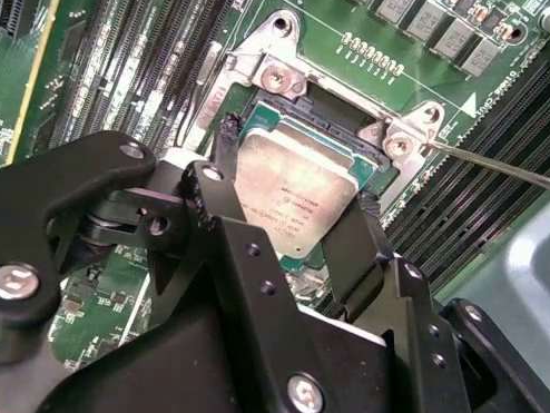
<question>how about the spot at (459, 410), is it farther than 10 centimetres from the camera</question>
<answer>nope</answer>
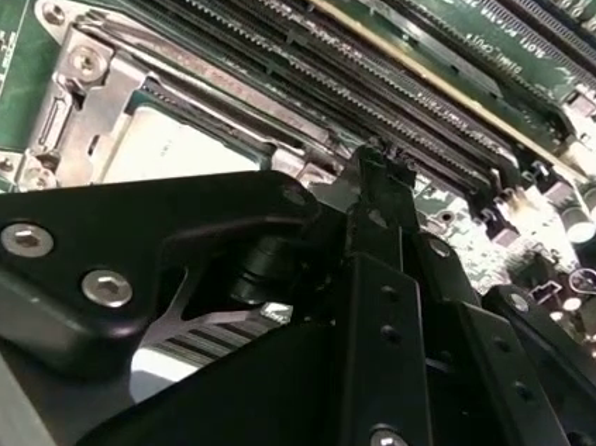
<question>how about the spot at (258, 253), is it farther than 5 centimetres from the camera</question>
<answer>yep</answer>
